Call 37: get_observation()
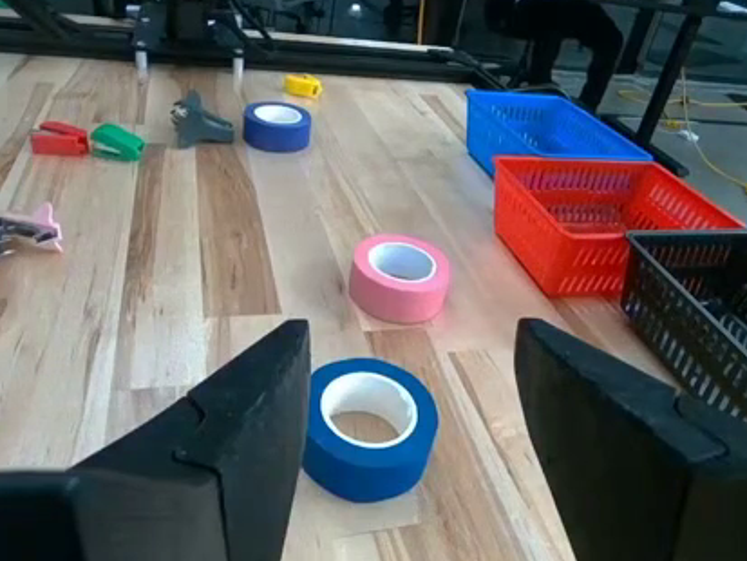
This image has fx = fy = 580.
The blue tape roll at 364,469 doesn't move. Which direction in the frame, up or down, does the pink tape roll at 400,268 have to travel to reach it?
down
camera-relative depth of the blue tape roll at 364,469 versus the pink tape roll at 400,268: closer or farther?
closer
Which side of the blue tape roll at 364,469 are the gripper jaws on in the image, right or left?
right
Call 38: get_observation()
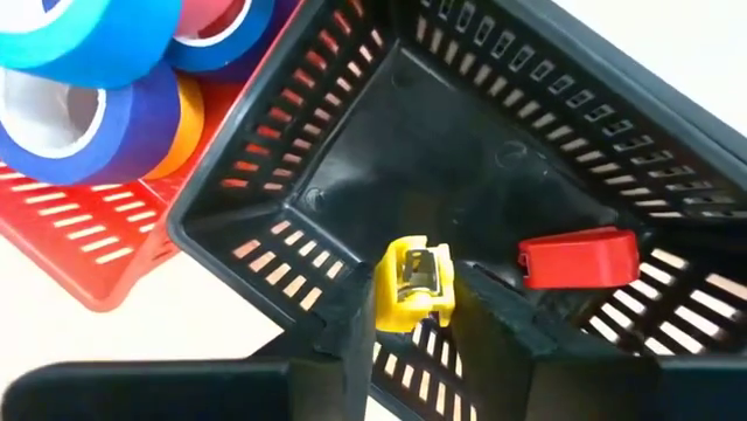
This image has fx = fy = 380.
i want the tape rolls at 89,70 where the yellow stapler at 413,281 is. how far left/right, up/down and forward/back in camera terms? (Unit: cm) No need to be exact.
9 centimeters right; 6 centimeters down; 1 centimeter back
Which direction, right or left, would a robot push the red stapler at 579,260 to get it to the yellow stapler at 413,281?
left
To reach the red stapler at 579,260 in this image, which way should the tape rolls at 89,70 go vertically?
down
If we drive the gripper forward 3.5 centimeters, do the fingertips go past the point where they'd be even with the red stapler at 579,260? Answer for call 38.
yes
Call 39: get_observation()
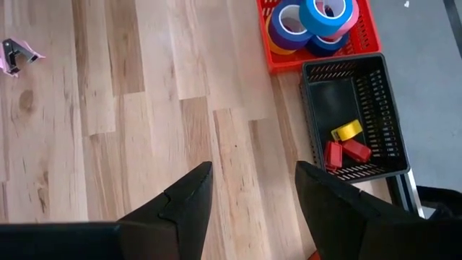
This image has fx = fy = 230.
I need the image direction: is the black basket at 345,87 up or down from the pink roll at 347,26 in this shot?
down
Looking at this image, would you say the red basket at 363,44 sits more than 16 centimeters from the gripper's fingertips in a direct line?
yes
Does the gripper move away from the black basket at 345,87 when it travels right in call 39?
no
